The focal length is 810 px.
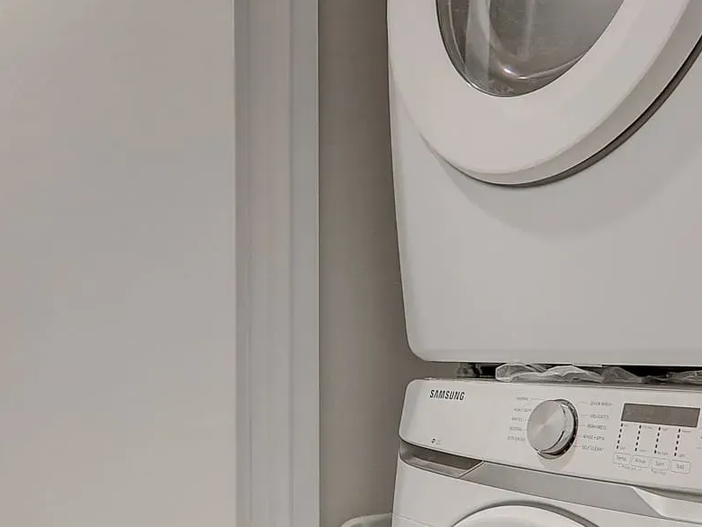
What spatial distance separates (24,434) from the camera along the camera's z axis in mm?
1146

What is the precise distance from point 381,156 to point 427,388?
462 mm

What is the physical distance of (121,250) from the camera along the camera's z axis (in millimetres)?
1189

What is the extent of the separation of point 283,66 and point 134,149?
0.88 ft

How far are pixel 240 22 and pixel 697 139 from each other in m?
0.75

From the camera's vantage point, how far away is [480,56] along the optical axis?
104cm

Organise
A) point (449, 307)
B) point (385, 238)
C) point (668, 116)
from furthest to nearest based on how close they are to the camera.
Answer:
1. point (385, 238)
2. point (449, 307)
3. point (668, 116)

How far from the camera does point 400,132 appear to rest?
1158 millimetres

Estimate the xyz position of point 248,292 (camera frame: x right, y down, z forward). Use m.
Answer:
(-0.16, 0.05, 1.25)

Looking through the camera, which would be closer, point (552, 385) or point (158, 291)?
point (552, 385)

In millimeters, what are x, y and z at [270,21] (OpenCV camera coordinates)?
(-124, -370, 1293)

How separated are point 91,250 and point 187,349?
0.20 meters

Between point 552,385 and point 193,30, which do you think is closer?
point 552,385

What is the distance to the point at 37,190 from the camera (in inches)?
46.7

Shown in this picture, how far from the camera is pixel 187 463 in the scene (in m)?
1.17

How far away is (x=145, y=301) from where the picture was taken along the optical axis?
1.19 m

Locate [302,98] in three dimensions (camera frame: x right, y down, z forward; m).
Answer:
(-0.07, -0.26, 1.31)

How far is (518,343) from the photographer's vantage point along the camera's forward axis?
3.14ft

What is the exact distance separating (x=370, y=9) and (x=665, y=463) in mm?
940

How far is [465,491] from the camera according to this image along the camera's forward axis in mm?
956

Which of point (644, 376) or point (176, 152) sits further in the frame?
point (176, 152)

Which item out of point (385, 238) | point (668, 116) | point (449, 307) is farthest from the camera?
point (385, 238)

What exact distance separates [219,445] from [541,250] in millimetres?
556
